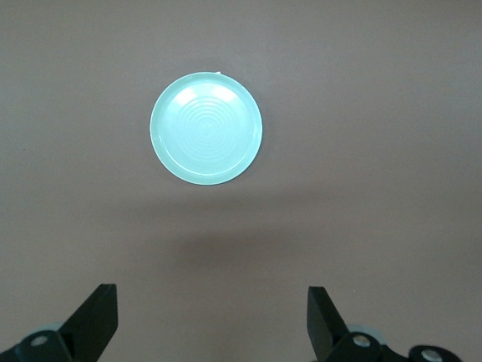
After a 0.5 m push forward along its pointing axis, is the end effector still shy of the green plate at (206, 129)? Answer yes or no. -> no
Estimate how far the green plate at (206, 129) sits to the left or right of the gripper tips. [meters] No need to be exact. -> left by 0.04 m
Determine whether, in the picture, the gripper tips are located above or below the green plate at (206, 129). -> below
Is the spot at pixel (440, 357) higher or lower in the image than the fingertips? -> lower
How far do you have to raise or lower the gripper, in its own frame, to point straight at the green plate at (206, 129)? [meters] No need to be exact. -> up by 0.10 m
